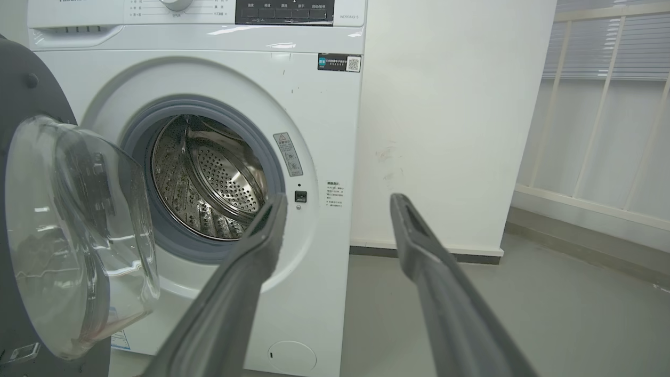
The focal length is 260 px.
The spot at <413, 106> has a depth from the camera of 97.0 cm.
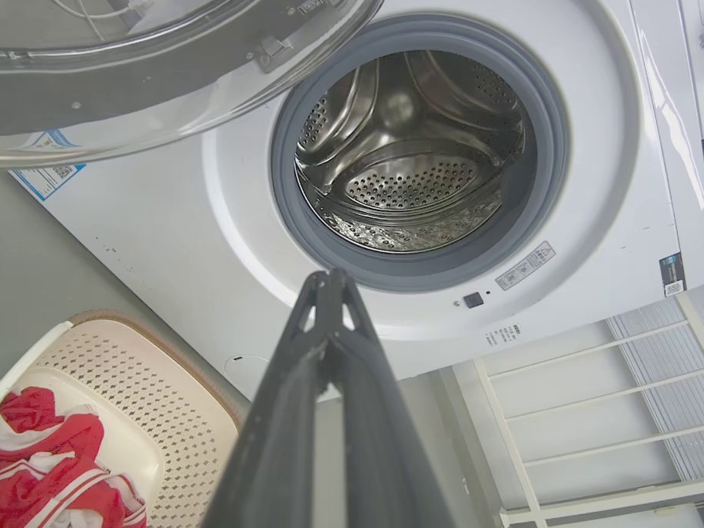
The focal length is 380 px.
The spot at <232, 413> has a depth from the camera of 51.6 cm.
